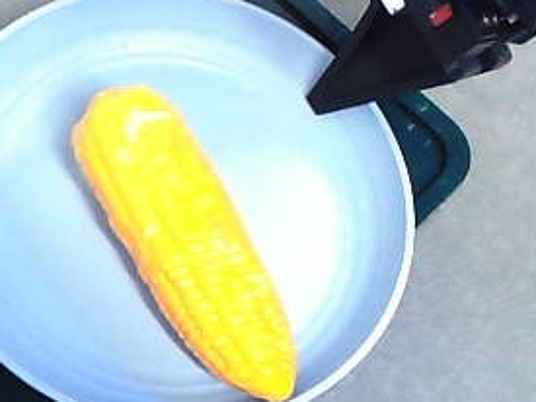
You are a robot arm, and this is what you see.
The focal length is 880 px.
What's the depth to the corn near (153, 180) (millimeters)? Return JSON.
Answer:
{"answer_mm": 367}
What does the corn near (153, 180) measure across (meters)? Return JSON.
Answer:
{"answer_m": 0.048}
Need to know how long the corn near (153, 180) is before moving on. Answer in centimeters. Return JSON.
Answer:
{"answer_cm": 15.1}
